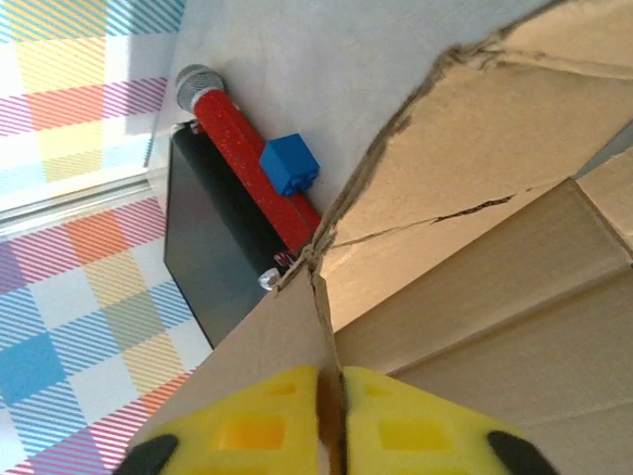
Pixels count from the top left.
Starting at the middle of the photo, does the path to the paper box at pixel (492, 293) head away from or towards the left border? away from
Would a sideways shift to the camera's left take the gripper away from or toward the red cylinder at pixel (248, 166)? toward
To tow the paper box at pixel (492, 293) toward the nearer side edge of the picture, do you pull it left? no
